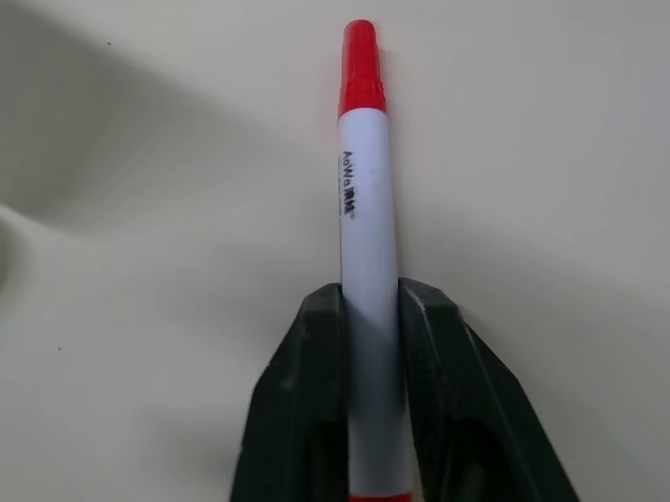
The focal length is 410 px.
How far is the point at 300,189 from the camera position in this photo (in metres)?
0.11

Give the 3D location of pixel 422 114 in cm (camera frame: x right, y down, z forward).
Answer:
(2.6, -3.8, 11.3)

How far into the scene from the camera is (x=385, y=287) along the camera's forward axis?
8.9 cm

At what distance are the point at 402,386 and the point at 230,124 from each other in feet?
0.26

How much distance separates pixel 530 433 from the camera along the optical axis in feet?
0.19

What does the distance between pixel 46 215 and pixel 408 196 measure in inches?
3.69

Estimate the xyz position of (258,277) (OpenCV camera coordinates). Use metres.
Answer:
(-0.017, 0.006, 0.100)

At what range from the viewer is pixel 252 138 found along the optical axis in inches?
4.33

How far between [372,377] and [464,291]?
0.112 ft

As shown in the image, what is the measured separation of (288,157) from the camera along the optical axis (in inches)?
4.27

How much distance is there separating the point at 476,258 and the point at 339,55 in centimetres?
6.8

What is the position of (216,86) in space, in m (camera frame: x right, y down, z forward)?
(-0.032, -0.046, 0.116)

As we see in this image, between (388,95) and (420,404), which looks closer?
(420,404)

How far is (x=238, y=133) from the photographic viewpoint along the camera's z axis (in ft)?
0.36

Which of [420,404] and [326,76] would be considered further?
[326,76]

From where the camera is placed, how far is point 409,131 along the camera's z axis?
11.1 cm

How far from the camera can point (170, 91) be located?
11.6 cm

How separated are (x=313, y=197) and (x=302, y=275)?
0.02m

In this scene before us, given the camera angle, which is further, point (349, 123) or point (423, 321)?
point (349, 123)

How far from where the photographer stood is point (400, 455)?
8.4 centimetres
